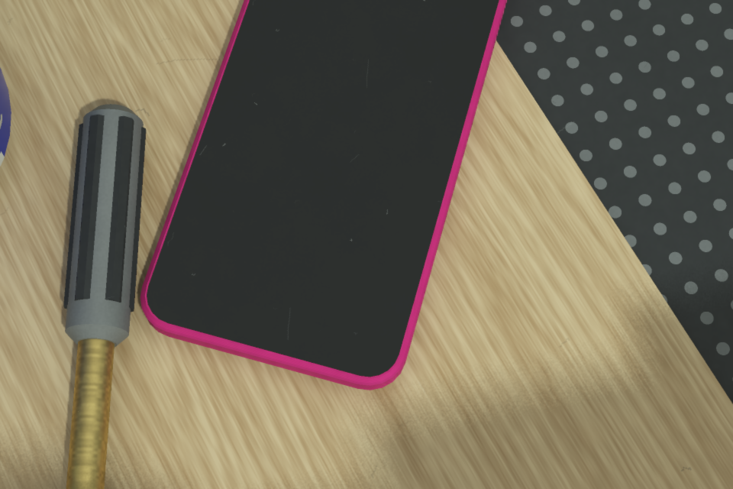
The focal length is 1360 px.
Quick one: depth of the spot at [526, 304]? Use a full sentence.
From the lens, the spot at [526, 304] is about 381 mm away.
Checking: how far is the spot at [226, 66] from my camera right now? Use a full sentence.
From the lens, the spot at [226, 66] is about 397 mm away.
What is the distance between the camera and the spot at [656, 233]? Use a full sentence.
Looking through the camera, the spot at [656, 233] is about 390 mm away.
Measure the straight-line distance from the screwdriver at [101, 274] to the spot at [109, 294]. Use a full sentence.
The distance separating the screwdriver at [101, 274] and the spot at [109, 294] is roughly 6 mm.
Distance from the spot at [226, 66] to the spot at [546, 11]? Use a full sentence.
Measured in 3D, the distance from the spot at [546, 11] to the spot at [226, 66] is 99 mm.
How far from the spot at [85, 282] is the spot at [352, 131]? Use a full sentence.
The 3D distance between the spot at [352, 131] and the spot at [85, 282] comes to 87 mm.
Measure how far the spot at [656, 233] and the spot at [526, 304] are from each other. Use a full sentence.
A string stretched from the spot at [656, 233] to the spot at [526, 304] would measure 44 mm.
